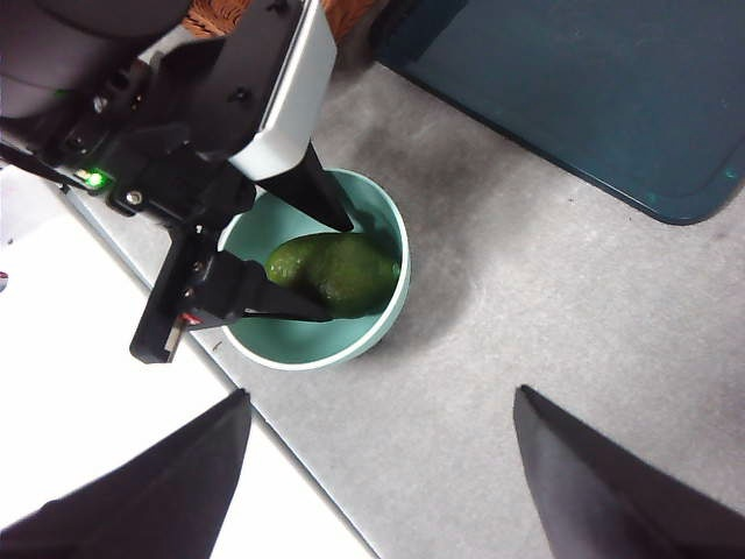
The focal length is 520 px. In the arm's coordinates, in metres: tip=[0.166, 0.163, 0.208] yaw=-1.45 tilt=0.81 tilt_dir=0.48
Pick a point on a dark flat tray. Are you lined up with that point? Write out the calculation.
Dark flat tray: at (582, 98)
Going straight down, the gripper lands at: (497, 452)
Error right in the image ≈ 0.069 m
Error up in the image ≈ 0.210 m
Image right, in the arm's axes = (cos(yaw), sin(yaw)) = (cos(-1.45), sin(-1.45)) = (0.121, -0.993)
Image up, in the arm's axes = (-sin(yaw), cos(yaw)) = (0.993, 0.121)
Move = error right · image right + error up · image up = 0.069 · (0.121, -0.993) + 0.210 · (0.993, 0.121) = (0.217, -0.043) m
Goal = tip + move = (0.166, 0.163) + (0.217, -0.043) = (0.383, 0.120) m
Distance to move = √(0.217² + (-0.043)²) = 0.221 m
Lined up (within 0.02 m)? 0.221 ≥ 0.02, so no
